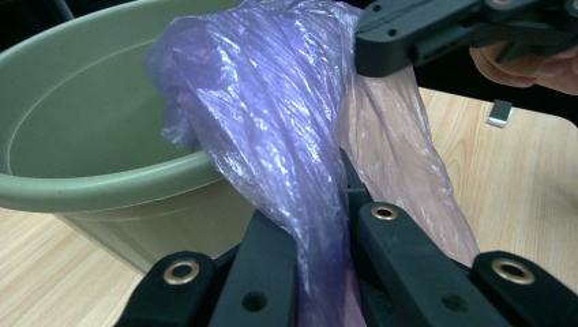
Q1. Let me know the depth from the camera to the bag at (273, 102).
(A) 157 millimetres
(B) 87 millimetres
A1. (B)

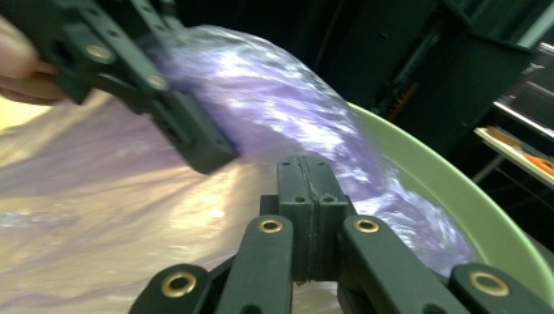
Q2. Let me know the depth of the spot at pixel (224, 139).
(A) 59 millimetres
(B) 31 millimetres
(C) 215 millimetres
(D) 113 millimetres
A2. (D)

